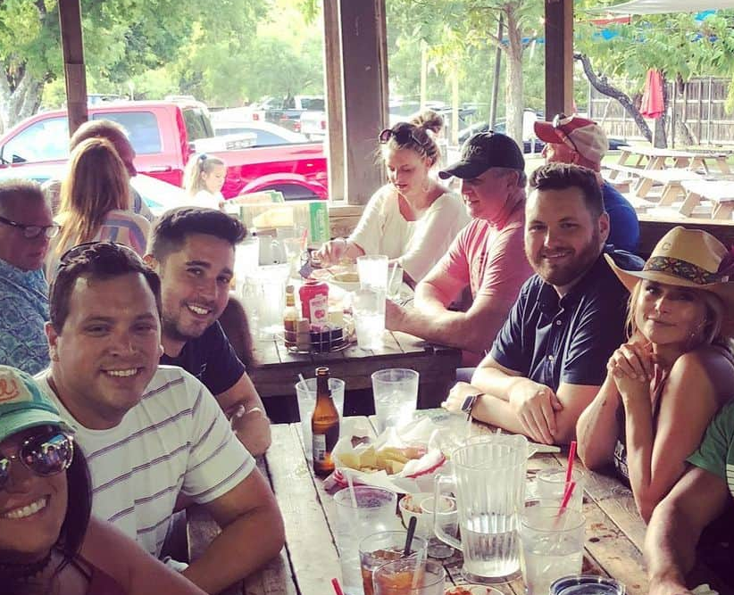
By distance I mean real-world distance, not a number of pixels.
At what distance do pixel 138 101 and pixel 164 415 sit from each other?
24.1ft

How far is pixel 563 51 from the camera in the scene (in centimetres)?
492

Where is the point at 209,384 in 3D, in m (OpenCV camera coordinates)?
(-0.46, 0.25, 2.68)

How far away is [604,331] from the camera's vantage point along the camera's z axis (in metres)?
2.71

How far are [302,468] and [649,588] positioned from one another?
0.99m

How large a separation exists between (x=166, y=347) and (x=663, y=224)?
109 inches

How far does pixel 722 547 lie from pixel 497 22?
7.89 metres

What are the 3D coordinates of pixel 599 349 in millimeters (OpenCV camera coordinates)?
(670, 149, 2664)

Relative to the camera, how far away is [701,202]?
950cm

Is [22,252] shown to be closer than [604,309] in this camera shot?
No

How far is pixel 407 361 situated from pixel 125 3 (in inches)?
298

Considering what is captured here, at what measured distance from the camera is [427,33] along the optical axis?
30.9 ft

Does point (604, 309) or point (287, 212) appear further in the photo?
point (287, 212)

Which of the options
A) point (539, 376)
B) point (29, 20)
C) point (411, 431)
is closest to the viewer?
point (411, 431)

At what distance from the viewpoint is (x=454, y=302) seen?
13.9ft

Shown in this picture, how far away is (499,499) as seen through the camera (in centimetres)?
182

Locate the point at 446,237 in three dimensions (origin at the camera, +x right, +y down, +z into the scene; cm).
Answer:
(42, -31, 486)

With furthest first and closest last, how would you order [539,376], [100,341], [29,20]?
[29,20] → [539,376] → [100,341]

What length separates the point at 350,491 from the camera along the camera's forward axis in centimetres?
182

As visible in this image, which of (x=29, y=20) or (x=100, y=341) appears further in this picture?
(x=29, y=20)

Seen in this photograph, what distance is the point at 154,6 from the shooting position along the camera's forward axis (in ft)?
33.5

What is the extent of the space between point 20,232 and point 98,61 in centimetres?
732

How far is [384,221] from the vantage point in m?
5.34
